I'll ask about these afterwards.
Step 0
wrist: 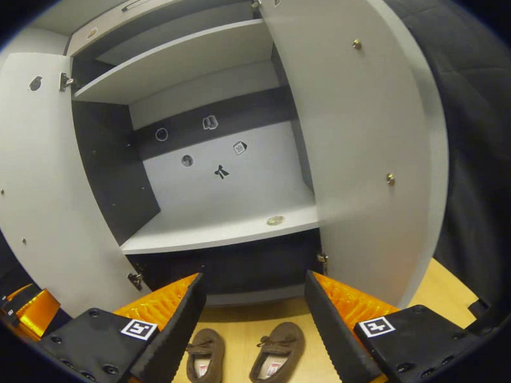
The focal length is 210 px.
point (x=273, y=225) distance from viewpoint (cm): 40
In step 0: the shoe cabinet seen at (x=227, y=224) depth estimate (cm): 45
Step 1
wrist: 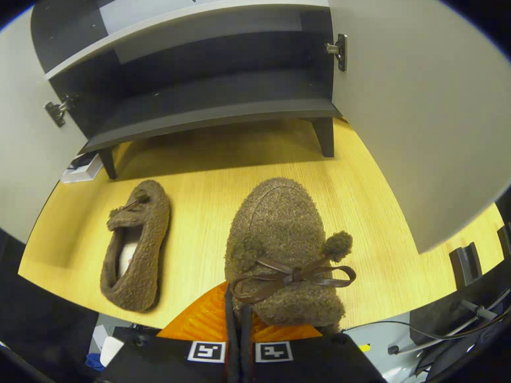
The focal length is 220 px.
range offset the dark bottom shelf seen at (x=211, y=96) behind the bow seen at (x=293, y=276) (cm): 24
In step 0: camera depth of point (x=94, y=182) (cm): 38
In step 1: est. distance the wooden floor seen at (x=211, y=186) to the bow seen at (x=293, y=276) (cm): 29
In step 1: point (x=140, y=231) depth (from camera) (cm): 27
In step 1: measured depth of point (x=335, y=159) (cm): 38
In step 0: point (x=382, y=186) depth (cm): 12
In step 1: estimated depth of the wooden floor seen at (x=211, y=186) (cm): 37
